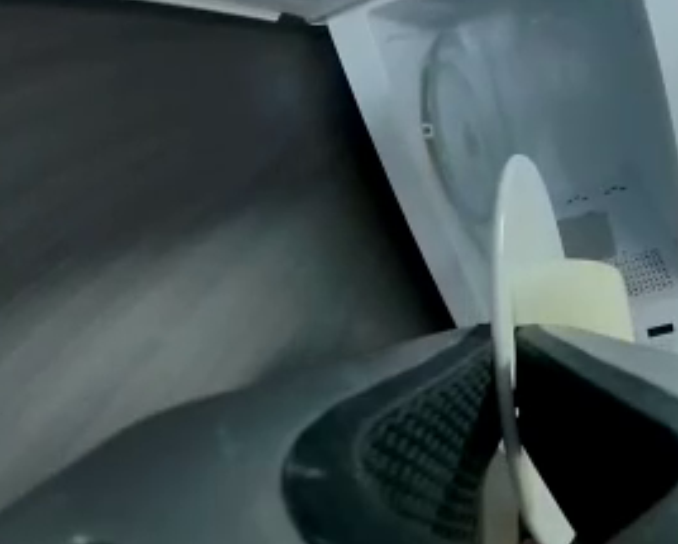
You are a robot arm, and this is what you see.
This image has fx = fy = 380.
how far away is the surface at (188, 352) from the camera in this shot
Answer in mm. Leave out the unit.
174
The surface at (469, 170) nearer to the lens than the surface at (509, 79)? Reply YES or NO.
YES
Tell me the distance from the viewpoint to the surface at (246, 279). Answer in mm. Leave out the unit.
201
